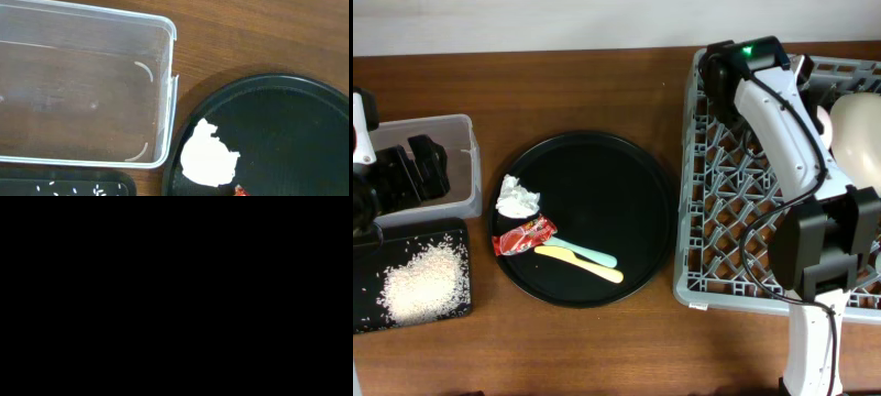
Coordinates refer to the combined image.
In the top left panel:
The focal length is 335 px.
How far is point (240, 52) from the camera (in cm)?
53.6
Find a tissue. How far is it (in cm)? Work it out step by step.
Position in the image: (208, 151)
Edge pixels: (185, 142), (235, 173)
Size in pixels = √((235 − 185)² + (173 − 142)²) = 59 px
Actual size ≈ 8.3 cm
Distance from the camera = focal length × actual size ÷ size in pixels = 335 × 8.3 ÷ 59 = 47.1 cm
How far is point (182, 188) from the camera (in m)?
0.451
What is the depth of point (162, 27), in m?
0.409
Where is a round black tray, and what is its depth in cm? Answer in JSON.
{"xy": [318, 137], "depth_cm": 51.7}
